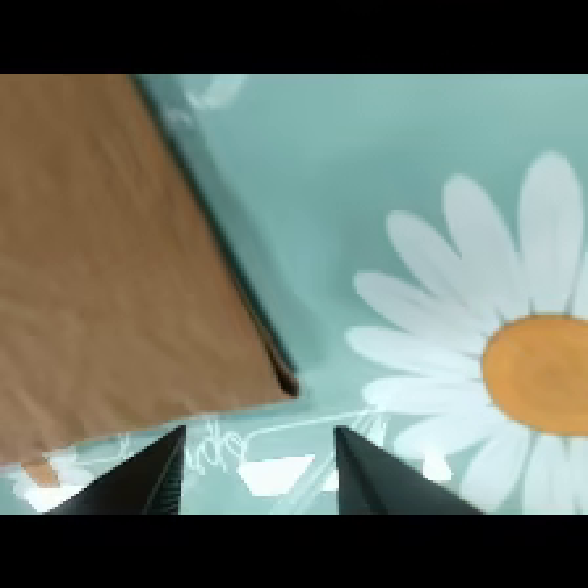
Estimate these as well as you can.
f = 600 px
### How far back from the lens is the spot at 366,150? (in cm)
Roughly 17.8 centimetres.

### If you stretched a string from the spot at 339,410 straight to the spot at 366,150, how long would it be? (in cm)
About 10.0 centimetres.

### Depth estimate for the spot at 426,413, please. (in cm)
Depth: 20.9 centimetres.

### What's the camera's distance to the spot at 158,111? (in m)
Somewhere near 0.212 metres.

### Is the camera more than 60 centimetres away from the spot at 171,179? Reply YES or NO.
NO.

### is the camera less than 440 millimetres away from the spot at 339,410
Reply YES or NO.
YES.

